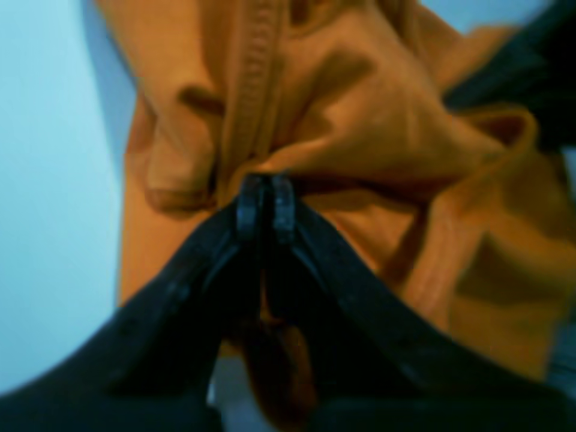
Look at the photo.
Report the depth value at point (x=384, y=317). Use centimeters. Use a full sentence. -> The camera sees point (x=384, y=317) at a depth of 6.1 cm.
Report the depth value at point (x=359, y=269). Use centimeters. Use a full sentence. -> The camera sees point (x=359, y=269) at a depth of 7.2 cm.
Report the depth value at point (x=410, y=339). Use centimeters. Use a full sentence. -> The camera sees point (x=410, y=339) at a depth of 5.7 cm.
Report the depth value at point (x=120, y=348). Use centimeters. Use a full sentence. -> The camera sees point (x=120, y=348) at a depth of 5.4 cm.
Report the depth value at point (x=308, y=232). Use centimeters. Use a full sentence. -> The camera sees point (x=308, y=232) at a depth of 8.4 cm.
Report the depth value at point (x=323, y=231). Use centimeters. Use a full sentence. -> The camera sees point (x=323, y=231) at a depth of 8.5 cm.
